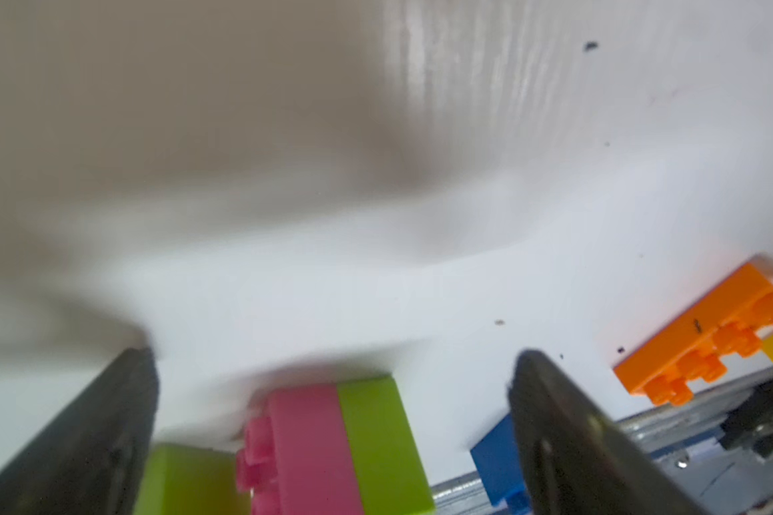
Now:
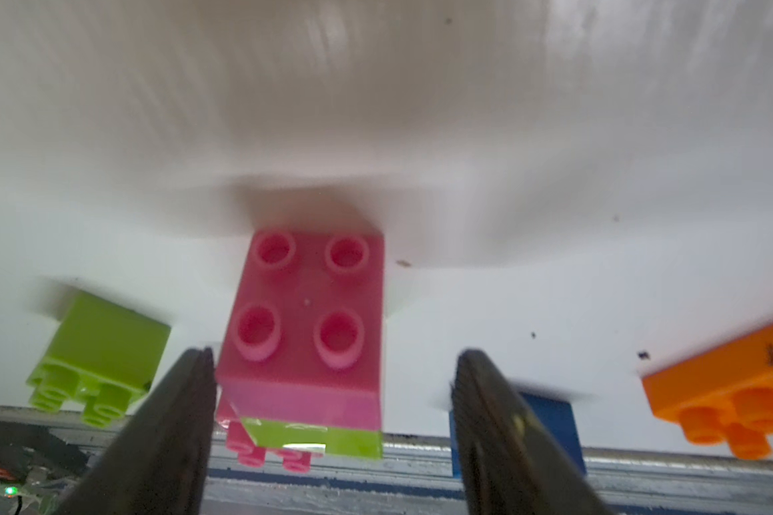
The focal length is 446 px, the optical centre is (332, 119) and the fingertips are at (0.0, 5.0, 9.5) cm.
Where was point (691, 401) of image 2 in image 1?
[653, 374]
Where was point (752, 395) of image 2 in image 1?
[689, 357]
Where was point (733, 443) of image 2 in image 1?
[678, 395]
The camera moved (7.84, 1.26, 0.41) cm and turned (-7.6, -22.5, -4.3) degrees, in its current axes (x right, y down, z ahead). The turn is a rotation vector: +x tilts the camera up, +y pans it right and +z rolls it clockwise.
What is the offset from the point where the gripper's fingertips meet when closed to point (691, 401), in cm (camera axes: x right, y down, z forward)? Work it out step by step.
Match in image 1: (653, 374)
Lens distortion: small
With the camera's turn undone = (653, 374) rotated by (7.6, 22.5, 4.3) degrees = (960, 439)
Parallax in x = 960 - 691 = 269 px
Pixels from centre = 960 - 332 = 628 px
Depth = (focal length · move right - pixels from centre · move ahead) / parallax = (446 · 7.84 - 628 · 0.41) / 269 = (3496.64 - 257.48) / 269 = 3239.16 / 269 = 12.0 cm
Right of the camera ≈ 9.7 cm
Down from the camera ≈ 7.1 cm
Offset = (right, down, depth) - fingertips = (9.7, 7.1, 12.0) - (0.0, 5.0, 9.5) = (9.7, 2.1, 2.5) cm
Between the fingers? no
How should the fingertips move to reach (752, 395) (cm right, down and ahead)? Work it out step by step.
Match in image 1: (689, 357)
Lens distortion: small
With the camera's turn undone = (689, 357) rotated by (7.6, 22.5, 4.3) degrees = (1041, 437)
Parallax in x = 1041 - 752 = 289 px
Pixels from centre = 1041 - 332 = 709 px
Depth = (focal length · move right - pixels from centre · move ahead) / parallax = (446 · 7.84 - 709 · 0.41) / 289 = (3496.64 - 290.69) / 289 = 3205.95 / 289 = 11.1 cm
Right of the camera ≈ 10.5 cm
Down from the camera ≈ 6.4 cm
Offset = (right, down, depth) - fingertips = (10.5, 6.4, 11.1) - (0.0, 5.0, 9.5) = (10.5, 1.4, 1.6) cm
Between the fingers? no
